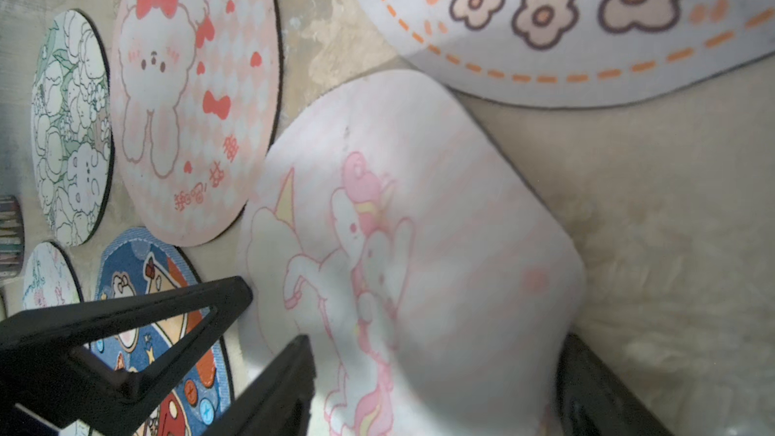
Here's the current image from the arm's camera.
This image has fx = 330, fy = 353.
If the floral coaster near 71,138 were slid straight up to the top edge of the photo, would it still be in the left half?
Yes.

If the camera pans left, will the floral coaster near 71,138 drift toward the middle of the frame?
Yes.

